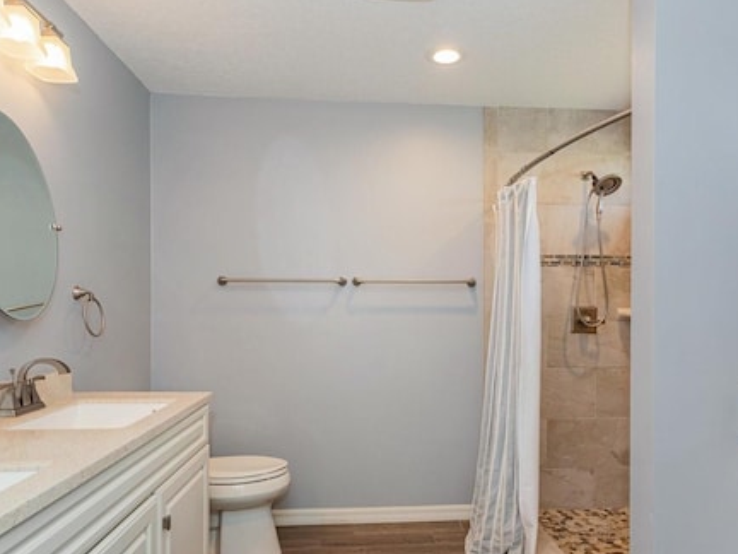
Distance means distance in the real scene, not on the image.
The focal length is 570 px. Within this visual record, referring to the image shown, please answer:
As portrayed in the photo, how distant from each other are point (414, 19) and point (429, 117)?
3.17ft

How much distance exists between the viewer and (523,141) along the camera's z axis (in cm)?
324

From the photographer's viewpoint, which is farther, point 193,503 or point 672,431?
point 193,503

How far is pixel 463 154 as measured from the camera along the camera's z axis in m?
3.24

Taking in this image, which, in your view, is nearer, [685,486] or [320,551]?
[685,486]

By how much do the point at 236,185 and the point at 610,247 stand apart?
2135 mm

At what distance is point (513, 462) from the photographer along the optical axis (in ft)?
8.38

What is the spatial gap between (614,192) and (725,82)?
72.0 inches

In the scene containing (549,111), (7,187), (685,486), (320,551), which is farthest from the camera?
(549,111)

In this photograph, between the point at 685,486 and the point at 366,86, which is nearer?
the point at 685,486

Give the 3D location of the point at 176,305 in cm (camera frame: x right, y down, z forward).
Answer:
(-104, 16, 316)

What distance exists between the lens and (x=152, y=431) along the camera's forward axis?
1603 mm

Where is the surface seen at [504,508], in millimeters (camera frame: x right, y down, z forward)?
(634, 1078, 2552)

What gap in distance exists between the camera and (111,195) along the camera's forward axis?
8.84 ft

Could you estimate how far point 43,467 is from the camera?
3.89 feet

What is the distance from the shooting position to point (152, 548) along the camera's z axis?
1633mm

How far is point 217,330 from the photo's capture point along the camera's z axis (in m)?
3.15

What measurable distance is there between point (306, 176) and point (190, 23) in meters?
1.01

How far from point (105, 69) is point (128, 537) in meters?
2.04

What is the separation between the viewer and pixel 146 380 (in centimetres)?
306

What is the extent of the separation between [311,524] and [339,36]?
2460mm

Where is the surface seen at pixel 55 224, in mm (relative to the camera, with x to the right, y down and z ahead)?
(-1134, -186, 2162)

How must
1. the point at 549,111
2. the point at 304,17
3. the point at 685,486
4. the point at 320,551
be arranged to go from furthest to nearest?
the point at 549,111 > the point at 320,551 > the point at 304,17 > the point at 685,486
